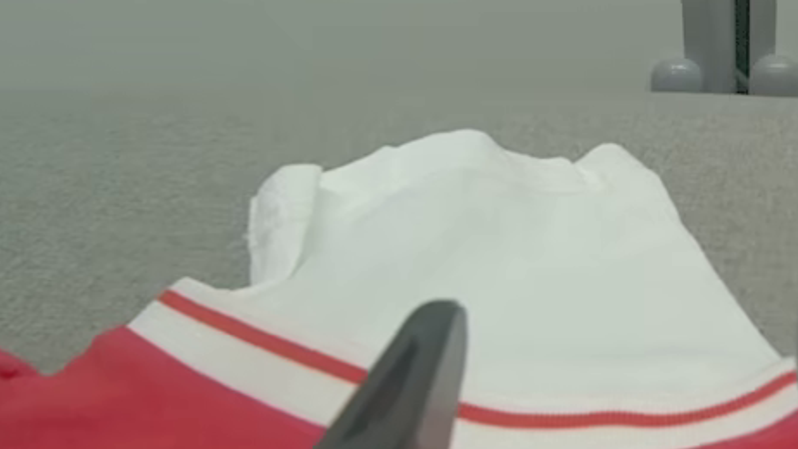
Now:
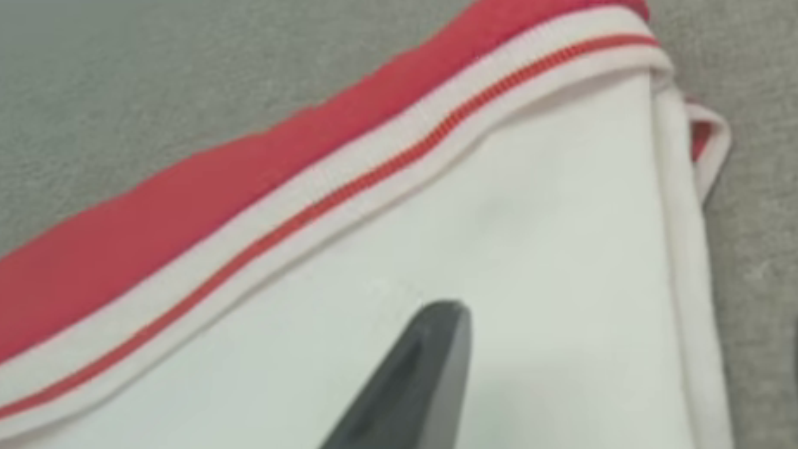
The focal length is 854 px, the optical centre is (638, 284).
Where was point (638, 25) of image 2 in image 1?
out of view
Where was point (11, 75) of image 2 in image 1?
[131, 238]
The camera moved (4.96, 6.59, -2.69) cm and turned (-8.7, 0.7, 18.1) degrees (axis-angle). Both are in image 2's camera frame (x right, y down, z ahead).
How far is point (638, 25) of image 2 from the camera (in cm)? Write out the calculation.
Match in image 1: out of view, so can't triangulate
Depth by eye ≈ 14.7 cm
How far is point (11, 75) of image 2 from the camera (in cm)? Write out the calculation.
Match in image 1: (131, 238)
Lens distortion: too large to triangulate
Depth by eye ≈ 27.6 cm
